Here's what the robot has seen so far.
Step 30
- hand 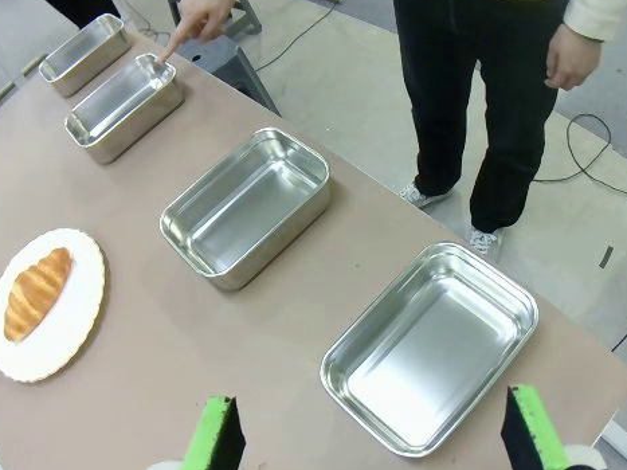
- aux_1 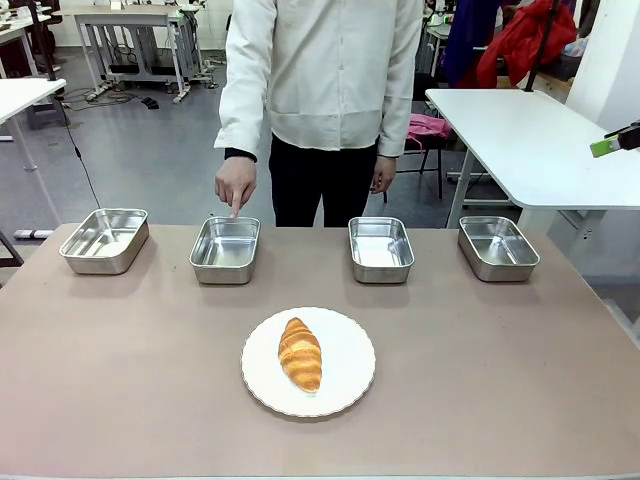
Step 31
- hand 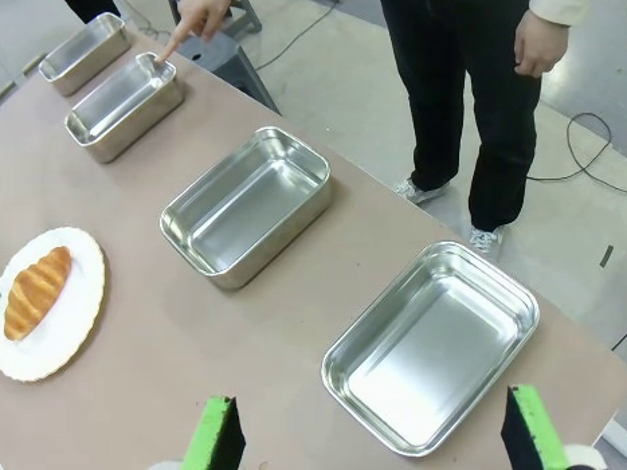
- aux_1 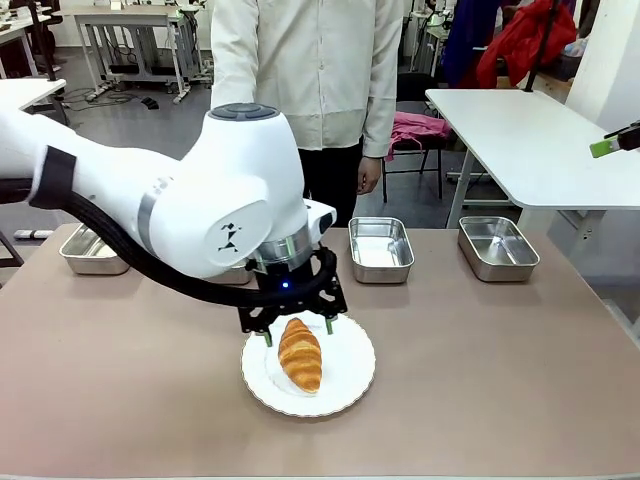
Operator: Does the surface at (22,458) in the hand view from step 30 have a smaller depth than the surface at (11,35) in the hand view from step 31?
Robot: Yes.
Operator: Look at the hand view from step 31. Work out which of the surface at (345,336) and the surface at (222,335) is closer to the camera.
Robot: The surface at (345,336).
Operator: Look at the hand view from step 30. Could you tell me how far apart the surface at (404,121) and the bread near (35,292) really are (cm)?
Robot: 153.3 centimetres.
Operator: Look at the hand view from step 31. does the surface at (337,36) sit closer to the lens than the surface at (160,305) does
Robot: No.
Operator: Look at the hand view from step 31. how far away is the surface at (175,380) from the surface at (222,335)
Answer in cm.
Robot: 7.3 centimetres.
